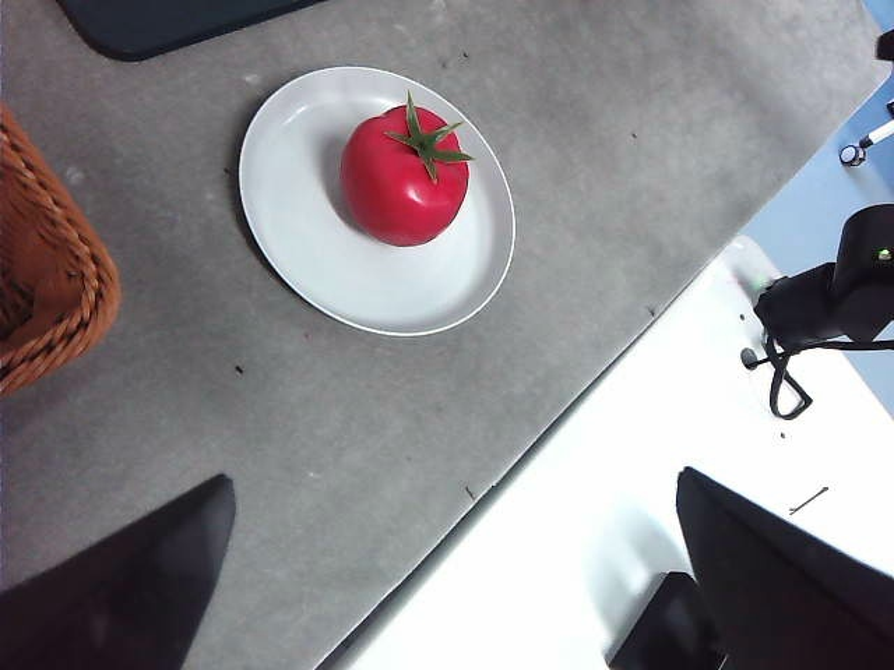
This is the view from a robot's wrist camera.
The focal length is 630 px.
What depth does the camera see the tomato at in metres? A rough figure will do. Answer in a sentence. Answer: The tomato is at a depth of 0.36 meters.
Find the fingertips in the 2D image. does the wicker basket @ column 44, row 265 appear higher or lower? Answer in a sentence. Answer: The wicker basket @ column 44, row 265 is higher in the 2D image.
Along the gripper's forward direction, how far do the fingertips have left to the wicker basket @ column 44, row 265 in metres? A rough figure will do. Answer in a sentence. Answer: Counting only the direction the gripper points, the wicker basket is ahead of the jaw tips by 0.18 meters.
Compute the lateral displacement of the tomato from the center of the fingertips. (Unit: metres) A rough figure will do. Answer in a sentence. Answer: To be in line with the tomato, the fingertips should slide 0.03 meters left.
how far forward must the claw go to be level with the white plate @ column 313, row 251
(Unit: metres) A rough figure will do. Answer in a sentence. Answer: Along the tool axis, the white plate sits beyond the tool tip by 0.28 meters.
